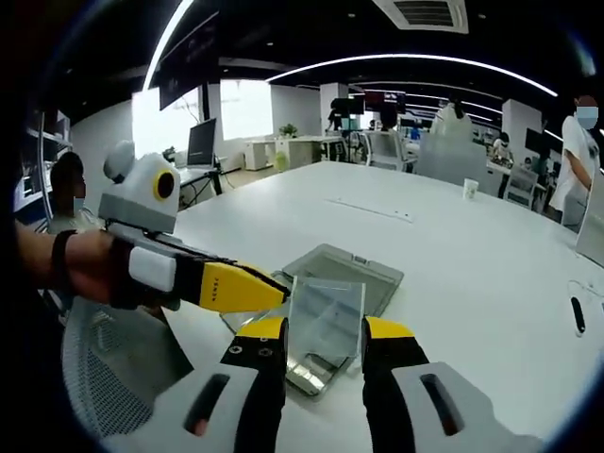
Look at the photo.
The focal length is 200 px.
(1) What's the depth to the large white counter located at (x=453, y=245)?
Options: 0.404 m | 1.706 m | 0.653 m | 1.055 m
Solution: 0.404 m
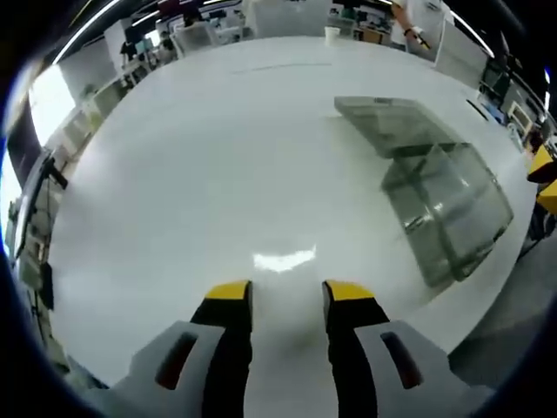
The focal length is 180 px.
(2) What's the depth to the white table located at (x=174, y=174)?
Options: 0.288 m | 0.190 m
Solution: 0.190 m
